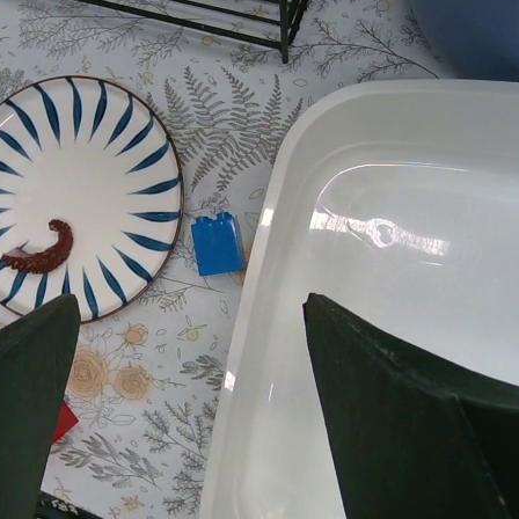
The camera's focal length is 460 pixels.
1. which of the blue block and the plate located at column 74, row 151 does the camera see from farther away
The plate.
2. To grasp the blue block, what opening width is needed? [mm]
Approximately 34 millimeters.
